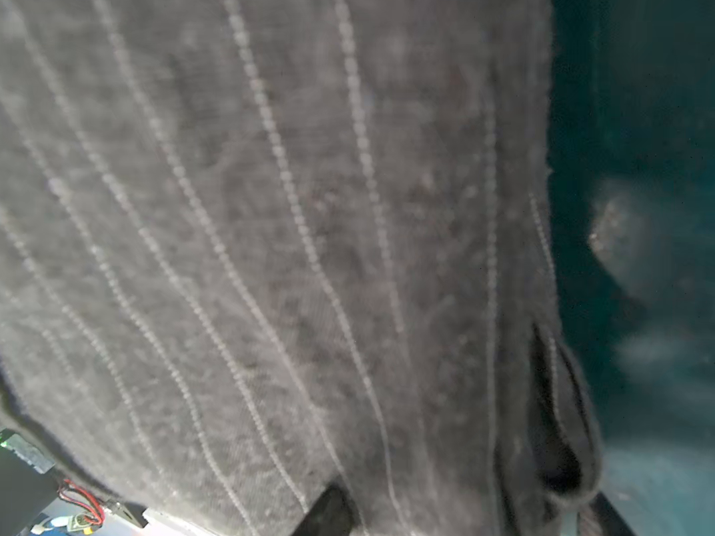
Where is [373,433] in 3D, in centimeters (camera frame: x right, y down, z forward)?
(0.4, 2.7, 8.0)

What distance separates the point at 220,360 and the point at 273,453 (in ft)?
0.080

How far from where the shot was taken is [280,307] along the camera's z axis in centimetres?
7.2

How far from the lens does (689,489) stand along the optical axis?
0.293 ft

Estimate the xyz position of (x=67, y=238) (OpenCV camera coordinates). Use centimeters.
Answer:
(-4.2, -0.4, 7.7)

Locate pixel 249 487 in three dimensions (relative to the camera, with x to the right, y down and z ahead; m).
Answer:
(-0.023, 0.047, 0.112)

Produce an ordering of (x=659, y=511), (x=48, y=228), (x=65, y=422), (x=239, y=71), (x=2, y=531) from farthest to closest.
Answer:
(x=2, y=531) → (x=65, y=422) → (x=659, y=511) → (x=48, y=228) → (x=239, y=71)

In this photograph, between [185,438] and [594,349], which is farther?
[185,438]

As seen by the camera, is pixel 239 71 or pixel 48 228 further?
pixel 48 228

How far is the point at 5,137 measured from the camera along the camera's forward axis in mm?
67

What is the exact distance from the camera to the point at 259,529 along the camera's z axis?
0.125 meters

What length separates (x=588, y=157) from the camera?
0.065 metres

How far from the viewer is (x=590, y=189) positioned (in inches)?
2.67

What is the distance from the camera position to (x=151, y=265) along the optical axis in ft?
0.247

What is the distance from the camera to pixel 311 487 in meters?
0.100

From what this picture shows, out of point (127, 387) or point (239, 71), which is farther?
point (127, 387)

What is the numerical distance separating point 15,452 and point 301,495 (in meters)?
0.360

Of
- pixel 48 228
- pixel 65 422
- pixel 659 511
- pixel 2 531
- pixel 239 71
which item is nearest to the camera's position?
pixel 239 71

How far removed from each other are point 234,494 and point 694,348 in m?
0.107

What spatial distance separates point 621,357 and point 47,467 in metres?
0.425

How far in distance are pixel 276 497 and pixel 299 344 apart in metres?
0.051

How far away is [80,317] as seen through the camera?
93 millimetres

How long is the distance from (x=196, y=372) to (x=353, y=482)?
3.6 centimetres
